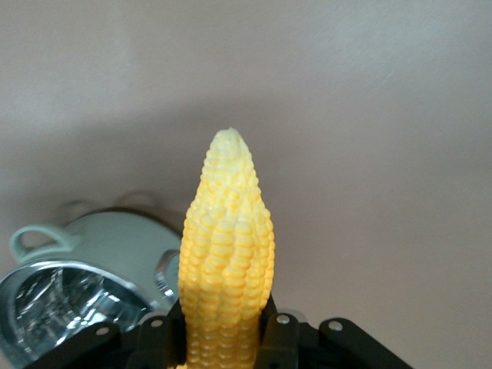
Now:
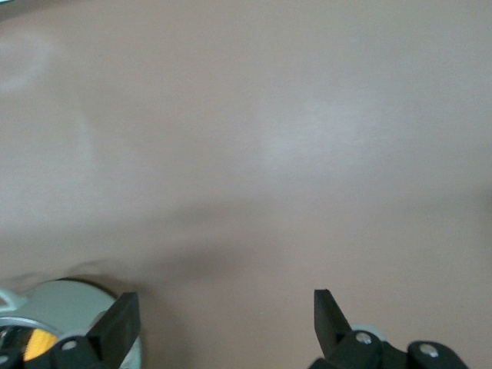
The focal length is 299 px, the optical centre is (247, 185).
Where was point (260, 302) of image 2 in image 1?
[341, 245]
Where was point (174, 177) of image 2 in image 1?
[241, 89]
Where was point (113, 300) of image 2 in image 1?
[171, 238]
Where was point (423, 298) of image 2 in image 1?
out of view
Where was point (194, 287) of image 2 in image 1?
hidden
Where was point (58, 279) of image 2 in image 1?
[105, 210]
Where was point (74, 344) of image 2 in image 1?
on the gripper
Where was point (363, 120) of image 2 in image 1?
out of view
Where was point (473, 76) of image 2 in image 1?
out of view
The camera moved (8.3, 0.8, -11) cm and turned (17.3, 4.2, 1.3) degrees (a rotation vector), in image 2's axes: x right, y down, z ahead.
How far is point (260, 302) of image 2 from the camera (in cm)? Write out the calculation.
In image 1: (341, 245)
Lens distortion: small
With the camera's turn undone = (341, 245) rotated by (-17.3, -4.2, -1.3) degrees = (329, 344)
Shift in x = 329 - 260 = 69 px
Pixels from centre = 329 - 247 = 82 px
Depth = (focal length × move right - pixels from centre × move ahead) / shift = (299 × 8.3 - 82 × (-11)) / 69 = (2481.7 - (-902)) / 69 = 3383.7 / 69 = 49.0 cm
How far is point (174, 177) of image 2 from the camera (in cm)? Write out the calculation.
In image 1: (241, 89)
Lens distortion: small
With the camera's turn undone = (241, 89) rotated by (-17.3, -4.2, -1.3) degrees = (219, 183)
Shift in x = 219 - 174 = 45 px
Pixels from centre = 219 - 247 = -28 px
Depth = (focal length × move right - pixels from centre × move ahead) / shift = (299 × 8.3 - (-28) × (-11)) / 45 = (2481.7 - 308) / 45 = 2173.7 / 45 = 48.3 cm
